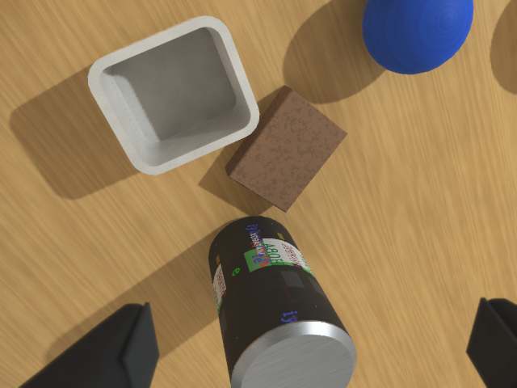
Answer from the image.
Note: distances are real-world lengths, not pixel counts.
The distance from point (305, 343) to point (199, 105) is 15.3 cm.
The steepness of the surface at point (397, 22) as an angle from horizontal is 50°.
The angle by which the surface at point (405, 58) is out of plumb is 38°.
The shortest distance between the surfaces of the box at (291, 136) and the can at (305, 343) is 1.3 cm.
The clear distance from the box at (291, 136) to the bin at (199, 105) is 1.5 cm.
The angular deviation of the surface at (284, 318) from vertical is 0°.
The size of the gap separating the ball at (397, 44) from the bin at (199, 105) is 7.7 cm.
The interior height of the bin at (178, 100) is 4.8 cm.
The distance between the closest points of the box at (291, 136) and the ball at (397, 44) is 4.4 cm.
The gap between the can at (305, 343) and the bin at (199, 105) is 7.0 cm.
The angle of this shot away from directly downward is 26°.
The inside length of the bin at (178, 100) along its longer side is 6.3 cm.
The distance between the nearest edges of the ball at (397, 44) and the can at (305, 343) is 12.5 cm.
